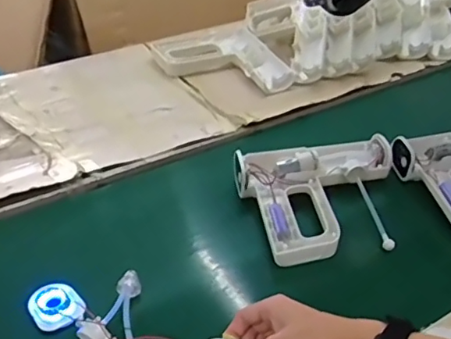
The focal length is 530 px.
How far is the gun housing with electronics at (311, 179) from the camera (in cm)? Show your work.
Edge pixels: (234, 168), (391, 168)
Actual size ≈ 20.0 cm
Size in pixels = 391 − 234 = 157 px
Depth = focal length × actual size ÷ size in pixels = 530 × 20.0 ÷ 157 = 67.5 cm
